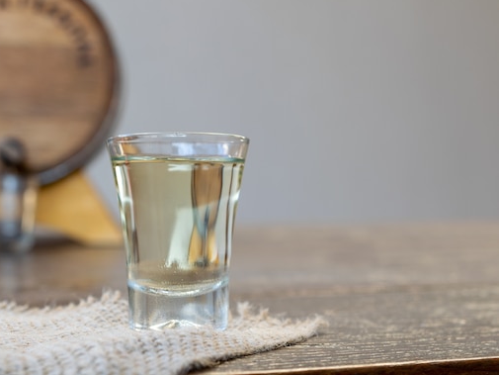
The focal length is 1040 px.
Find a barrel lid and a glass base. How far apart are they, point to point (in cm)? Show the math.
Barrel lid: pixel (13, 75), depth ≈ 76.5 cm
Glass base: pixel (178, 309), depth ≈ 35.6 cm
Gap across the image ≈ 17.2 cm
Depth gap = 76.5 - 35.6 = 40.9 cm
Distance = sqrt(gap across the image^2 + depth gap^2) = sqrt(17.2^2 + 40.9^2) = 44.4 cm
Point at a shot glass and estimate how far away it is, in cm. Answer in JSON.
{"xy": [178, 224], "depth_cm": 35.8}
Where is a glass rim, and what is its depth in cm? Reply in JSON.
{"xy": [179, 136], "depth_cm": 35.3}
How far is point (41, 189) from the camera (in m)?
0.768
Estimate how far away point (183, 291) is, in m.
0.355
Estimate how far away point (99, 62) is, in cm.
76.3
